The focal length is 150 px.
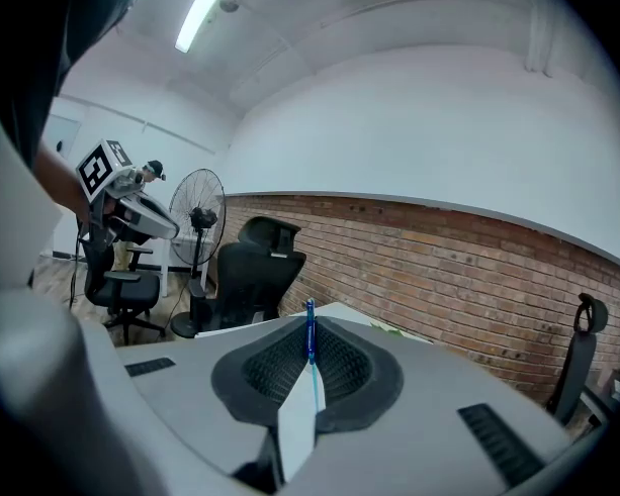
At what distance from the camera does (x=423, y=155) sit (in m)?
0.618

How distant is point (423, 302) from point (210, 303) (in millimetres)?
1307

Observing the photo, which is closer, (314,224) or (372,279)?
(372,279)

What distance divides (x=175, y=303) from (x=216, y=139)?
8.645 ft

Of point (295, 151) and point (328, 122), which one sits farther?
point (295, 151)

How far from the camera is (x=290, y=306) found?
3.956 ft

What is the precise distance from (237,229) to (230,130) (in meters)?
1.991

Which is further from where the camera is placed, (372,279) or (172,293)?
(172,293)

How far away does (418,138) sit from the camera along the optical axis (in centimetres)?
63.1

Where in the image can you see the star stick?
(308, 326)

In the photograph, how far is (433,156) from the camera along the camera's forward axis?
58.6cm

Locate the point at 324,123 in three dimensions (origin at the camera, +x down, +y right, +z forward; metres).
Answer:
(-1.030, 0.117, 1.056)

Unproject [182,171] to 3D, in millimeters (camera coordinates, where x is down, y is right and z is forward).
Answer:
(-1206, -2014, 1848)

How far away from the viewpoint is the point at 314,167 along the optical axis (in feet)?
3.485

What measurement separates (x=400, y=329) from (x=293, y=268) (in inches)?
27.84

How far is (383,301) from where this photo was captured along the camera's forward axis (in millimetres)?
800

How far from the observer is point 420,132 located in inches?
24.48

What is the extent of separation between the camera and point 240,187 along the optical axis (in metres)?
1.741
